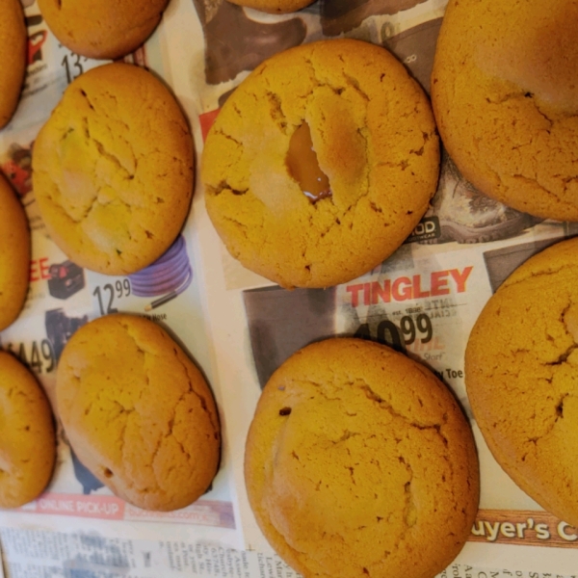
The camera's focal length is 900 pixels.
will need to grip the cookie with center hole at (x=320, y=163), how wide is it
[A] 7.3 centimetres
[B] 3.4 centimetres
A
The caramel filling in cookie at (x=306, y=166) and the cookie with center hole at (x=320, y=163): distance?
0.5 centimetres
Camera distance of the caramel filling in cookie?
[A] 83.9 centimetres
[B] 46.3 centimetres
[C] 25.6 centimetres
C
